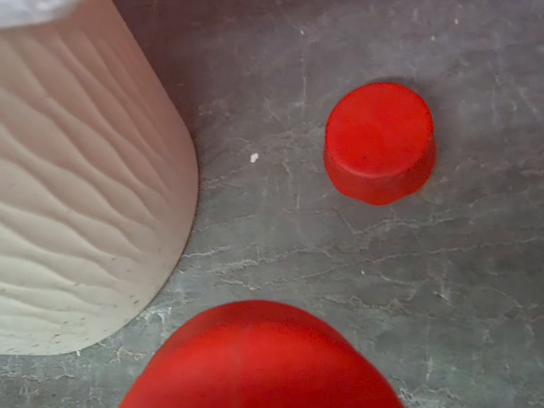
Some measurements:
Does the red cap at (x=378, y=127) measure under 100 millimetres across? True or false?
true

Which horizontal direction should the red cap at (x=378, y=127) be moved so that it is in the centre of the image, not off to one side?
left

